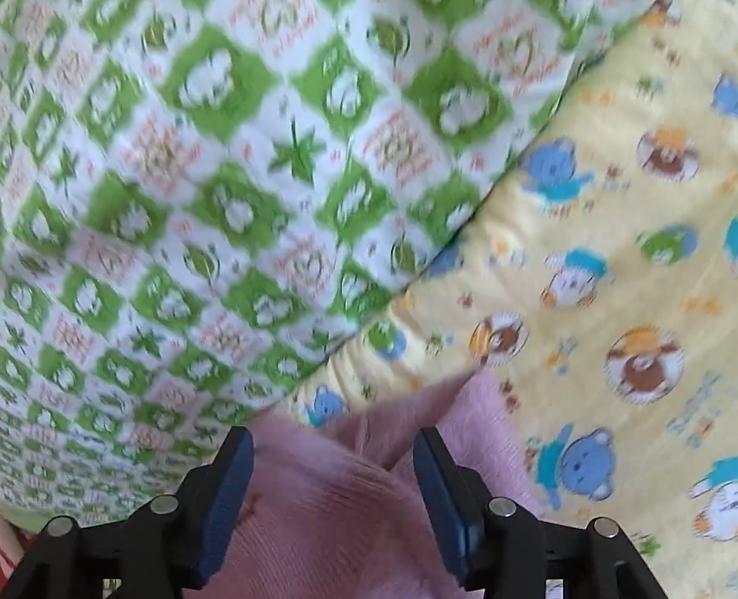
Prompt: Tell me the distance from the camera to point [470, 391].
Options: 14.1 cm | 6.8 cm
Response: 14.1 cm

Prompt: Tell me the distance from the camera to point [533, 373].
Options: 22.6 cm | 14.8 cm | 9.7 cm | 6.4 cm
Response: 14.8 cm

Prompt: Tell me the distance from the camera to point [469, 272].
Options: 17.9 cm | 27.8 cm | 43.1 cm | 11.6 cm
Response: 17.9 cm

Prompt: Tell me the distance from the camera to point [548, 134].
Options: 25.5 cm | 15.1 cm
Response: 15.1 cm

Prompt: Tell me the distance from the camera to point [463, 409].
Options: 13.9 cm | 9.5 cm
Response: 13.9 cm

Prompt: Tell me the distance from the camera to point [157, 138].
Options: 22.7 cm | 13.1 cm
Response: 13.1 cm

Prompt: the depth at point [308, 117]?
Options: 6.6 cm | 14.3 cm
Response: 14.3 cm

